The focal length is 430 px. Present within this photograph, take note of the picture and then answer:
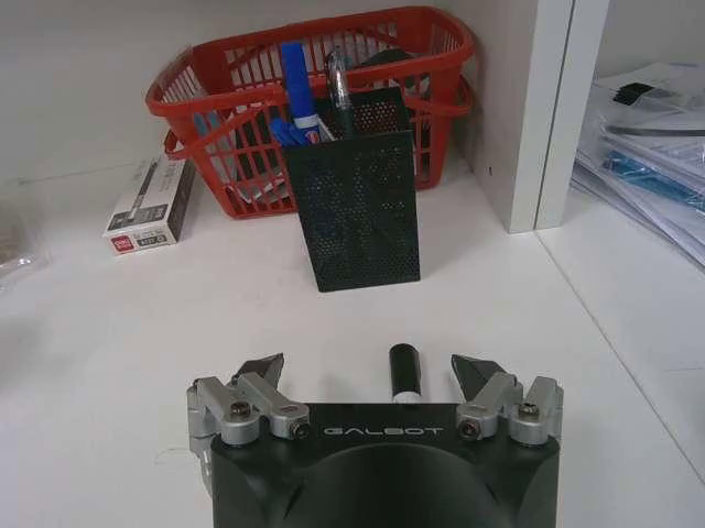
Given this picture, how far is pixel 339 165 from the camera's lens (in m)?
0.237

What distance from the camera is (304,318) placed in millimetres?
286

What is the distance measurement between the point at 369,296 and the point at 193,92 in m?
0.263

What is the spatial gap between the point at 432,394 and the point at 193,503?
0.131 meters

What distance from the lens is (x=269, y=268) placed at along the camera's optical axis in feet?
1.080

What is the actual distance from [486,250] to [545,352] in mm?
93

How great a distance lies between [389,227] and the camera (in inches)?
10.48

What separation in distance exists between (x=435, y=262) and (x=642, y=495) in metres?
0.174

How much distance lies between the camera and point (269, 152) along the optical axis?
1.094 feet

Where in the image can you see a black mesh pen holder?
[358, 205]

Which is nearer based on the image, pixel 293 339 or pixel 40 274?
pixel 293 339

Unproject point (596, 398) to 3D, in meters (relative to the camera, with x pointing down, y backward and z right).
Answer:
(0.067, -0.217, 0.127)

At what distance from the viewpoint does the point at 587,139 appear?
34.3 cm

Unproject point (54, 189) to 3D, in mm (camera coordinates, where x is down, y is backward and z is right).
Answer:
(-90, -491, -337)

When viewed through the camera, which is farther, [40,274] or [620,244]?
[40,274]

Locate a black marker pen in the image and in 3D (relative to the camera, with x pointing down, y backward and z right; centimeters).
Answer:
[404, 373], at (5.7, -23.0, 3.1)

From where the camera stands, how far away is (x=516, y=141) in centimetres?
28.0

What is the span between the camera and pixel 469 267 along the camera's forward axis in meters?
0.300
